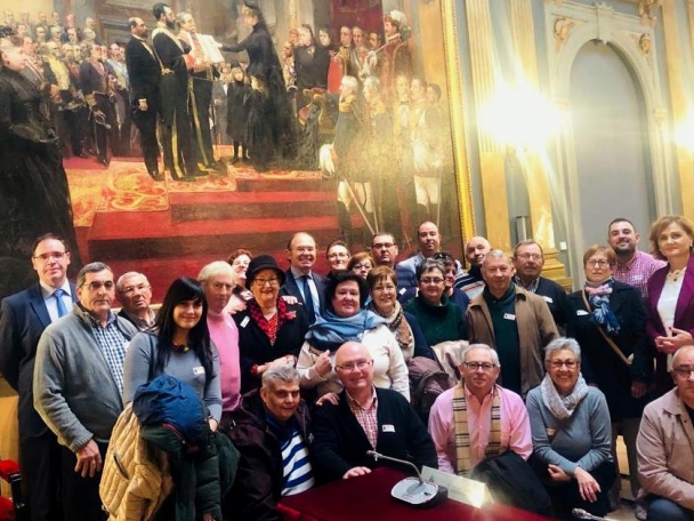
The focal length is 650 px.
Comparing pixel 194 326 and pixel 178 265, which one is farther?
pixel 178 265

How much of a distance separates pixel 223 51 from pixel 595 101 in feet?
18.0

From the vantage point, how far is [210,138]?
5.54m

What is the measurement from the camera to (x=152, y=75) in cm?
525

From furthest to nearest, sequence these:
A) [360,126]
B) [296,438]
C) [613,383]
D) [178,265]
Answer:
[360,126]
[178,265]
[613,383]
[296,438]

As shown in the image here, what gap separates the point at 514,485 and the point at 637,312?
1759 mm

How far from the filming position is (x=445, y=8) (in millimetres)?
7148

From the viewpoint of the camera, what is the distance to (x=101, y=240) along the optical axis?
4.95 metres

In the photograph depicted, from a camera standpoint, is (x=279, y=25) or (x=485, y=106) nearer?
(x=279, y=25)

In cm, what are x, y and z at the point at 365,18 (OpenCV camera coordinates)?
(19, -249, 666)

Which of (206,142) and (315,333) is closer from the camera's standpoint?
(315,333)

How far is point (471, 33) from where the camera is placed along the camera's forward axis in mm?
7316

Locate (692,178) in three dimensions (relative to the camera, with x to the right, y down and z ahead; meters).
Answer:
(5.11, -1.21, 9.68)

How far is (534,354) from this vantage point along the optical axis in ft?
13.3

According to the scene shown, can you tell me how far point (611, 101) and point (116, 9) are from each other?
266 inches

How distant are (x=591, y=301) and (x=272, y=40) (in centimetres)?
364

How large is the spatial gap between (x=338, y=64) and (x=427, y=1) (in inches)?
57.7

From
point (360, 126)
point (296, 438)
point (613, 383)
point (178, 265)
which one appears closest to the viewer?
point (296, 438)

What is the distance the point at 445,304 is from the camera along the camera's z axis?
13.9 ft

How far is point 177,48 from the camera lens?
542 cm

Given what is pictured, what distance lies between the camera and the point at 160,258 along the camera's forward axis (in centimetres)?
526

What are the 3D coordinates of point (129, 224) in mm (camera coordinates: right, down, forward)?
(-1720, -285, 5113)

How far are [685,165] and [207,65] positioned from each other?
24.3 feet
